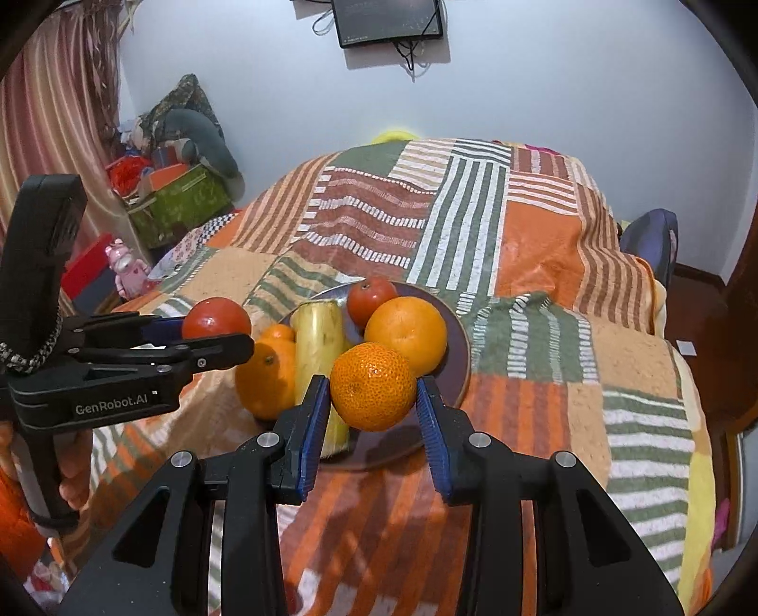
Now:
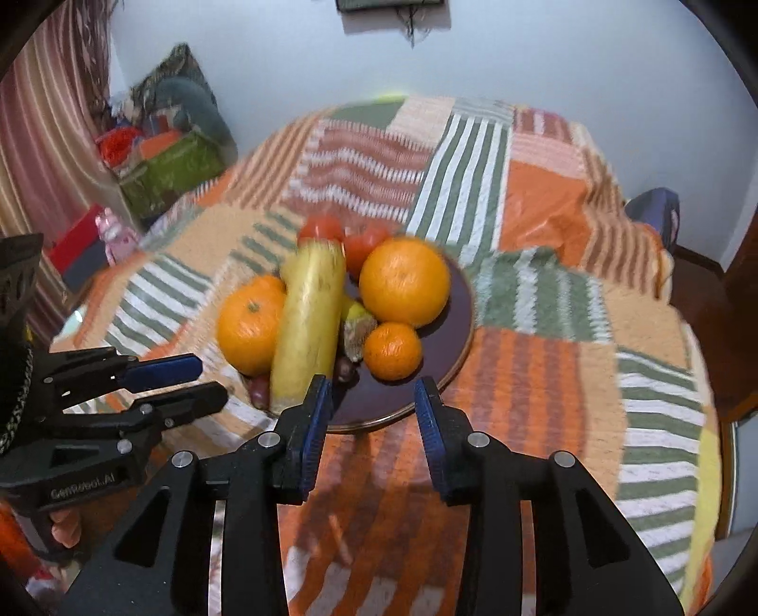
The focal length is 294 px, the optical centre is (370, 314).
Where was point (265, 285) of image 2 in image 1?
[278, 336]
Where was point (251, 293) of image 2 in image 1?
[265, 344]
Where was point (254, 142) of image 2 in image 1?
[262, 182]
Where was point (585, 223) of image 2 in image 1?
[578, 263]
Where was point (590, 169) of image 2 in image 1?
[584, 206]
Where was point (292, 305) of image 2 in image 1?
[305, 361]
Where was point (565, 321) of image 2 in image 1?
[555, 364]
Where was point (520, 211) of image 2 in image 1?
[516, 255]
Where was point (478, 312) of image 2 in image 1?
[474, 359]
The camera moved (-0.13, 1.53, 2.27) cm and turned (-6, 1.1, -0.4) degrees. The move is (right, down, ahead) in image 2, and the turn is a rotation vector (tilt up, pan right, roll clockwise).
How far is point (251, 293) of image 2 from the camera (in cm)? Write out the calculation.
In image 1: (265, 344)
Lens distortion: too large to triangulate
Depth by eye ≈ 19.4 cm
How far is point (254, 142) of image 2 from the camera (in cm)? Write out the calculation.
In image 1: (262, 182)
Lens distortion: too large to triangulate
Depth by eye ≈ 125.5 cm
